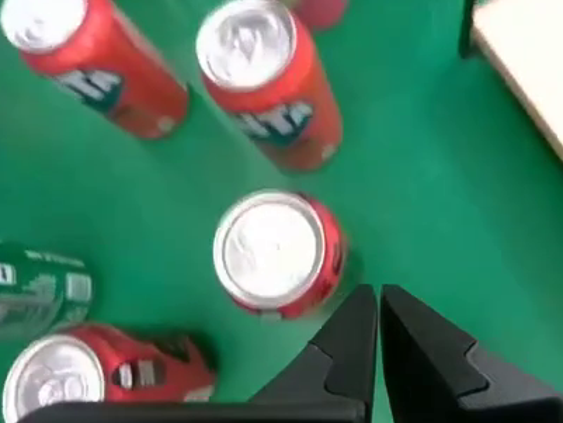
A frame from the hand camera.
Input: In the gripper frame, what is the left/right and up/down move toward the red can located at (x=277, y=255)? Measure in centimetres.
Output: Shift 4.0 centimetres to the left and 2.9 centimetres down.
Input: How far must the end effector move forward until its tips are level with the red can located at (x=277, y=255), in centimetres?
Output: 9.8 centimetres from the fingertips.
